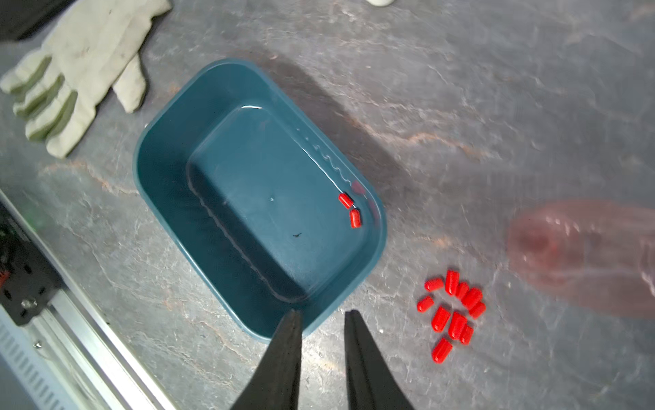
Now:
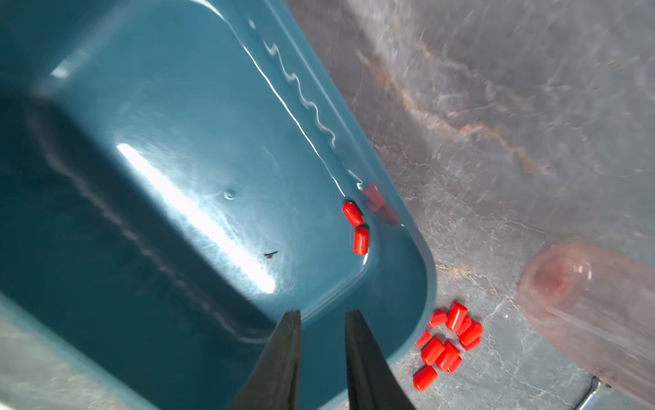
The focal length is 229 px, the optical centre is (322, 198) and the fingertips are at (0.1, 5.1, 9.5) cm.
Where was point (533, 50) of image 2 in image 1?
[444, 86]
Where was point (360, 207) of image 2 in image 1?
[351, 197]
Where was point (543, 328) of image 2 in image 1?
[559, 297]
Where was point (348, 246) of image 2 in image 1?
[347, 222]
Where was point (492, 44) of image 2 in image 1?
[415, 90]
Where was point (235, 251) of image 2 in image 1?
[275, 235]
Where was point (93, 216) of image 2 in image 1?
[205, 216]
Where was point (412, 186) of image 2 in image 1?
[385, 179]
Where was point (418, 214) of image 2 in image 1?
[394, 198]
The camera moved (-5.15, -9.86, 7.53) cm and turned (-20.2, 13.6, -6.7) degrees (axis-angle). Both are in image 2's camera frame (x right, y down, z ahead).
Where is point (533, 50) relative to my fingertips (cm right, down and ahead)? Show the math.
Same point in image 1: (444, 86)
Lens distortion: small
Corrected for the turn = (444, 86) rotated by (20.2, -13.6, 6.7) degrees = (421, -2)
Shift in x = 421 - 533 = -112 px
Pixels from centre = 421 - 322 = 99 px
Depth = (focal length * move right - pixels from centre * move ahead) / shift = (229 * (-5.15) - 99 * 7.53) / (-112) = (-1179.35 - 745.47) / (-112) = -1924.82 / (-112) = 17.2 cm
Right of the camera ≈ 15.9 cm
Down from the camera ≈ -10.4 cm
From the fingertips = (right, down, depth) - fingertips = (15.9, -10.4, 17.2) - (0.1, 5.1, 9.5) = (15.8, -15.5, 7.7) cm
If I closed now, would that point be between the fingertips? no
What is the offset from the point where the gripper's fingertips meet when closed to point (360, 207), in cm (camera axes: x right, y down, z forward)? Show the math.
Same point in image 1: (351, 197)
Lens distortion: small
Corrected for the turn = (351, 197) rotated by (20.2, -13.6, 6.7) degrees = (301, 113)
Shift in y = 113 - 207 = -94 px
Pixels from centre = 113 - 198 = -85 px
Depth = (focal length * move down - pixels from centre * move ahead) / shift = (229 * (-9.86) - (-85) * 7.53) / (-94) = (-2257.94 - (-640.05)) / (-94) = -1617.89 / (-94) = 17.2 cm
Right of the camera = (x - centre x) * depth / focal length = (360 - 322) * 17.2 / 229 = 2.9 cm
Down from the camera = (y - centre y) * depth / focal length = (207 - 198) * 17.2 / 229 = 0.7 cm
From the fingertips = (right, down, depth) - fingertips = (2.9, 0.7, 17.2) - (0.1, 5.1, 9.5) = (2.8, -4.4, 7.7) cm
If I closed now, would that point be between the fingertips? no
